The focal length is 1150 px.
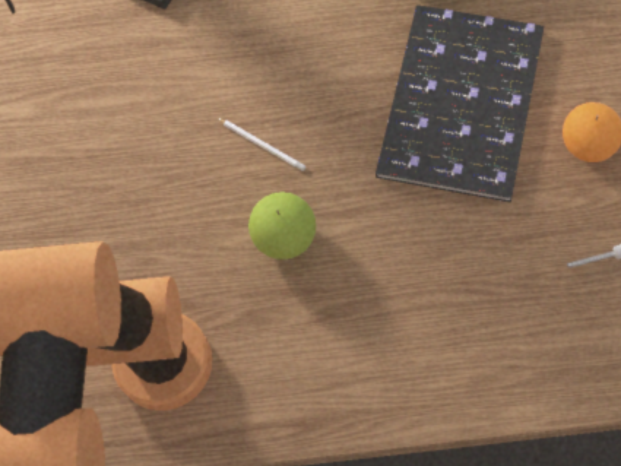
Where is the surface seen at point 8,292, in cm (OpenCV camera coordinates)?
(-23.1, 4.5, 90.5)

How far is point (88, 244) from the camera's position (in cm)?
93.4

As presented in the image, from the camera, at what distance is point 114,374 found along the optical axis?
1332 mm

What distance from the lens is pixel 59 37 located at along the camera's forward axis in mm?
1545

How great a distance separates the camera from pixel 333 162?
143.8 centimetres

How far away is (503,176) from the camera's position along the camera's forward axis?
139.4cm

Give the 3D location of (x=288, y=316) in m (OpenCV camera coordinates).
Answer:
(-0.025, 0.098, 1.371)

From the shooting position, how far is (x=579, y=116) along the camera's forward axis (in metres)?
1.359

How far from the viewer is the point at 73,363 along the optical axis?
3.019ft

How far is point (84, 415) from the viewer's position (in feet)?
3.006

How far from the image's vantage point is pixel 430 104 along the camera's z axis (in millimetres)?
1439

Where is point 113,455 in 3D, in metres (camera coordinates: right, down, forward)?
(-0.221, 0.250, 1.332)
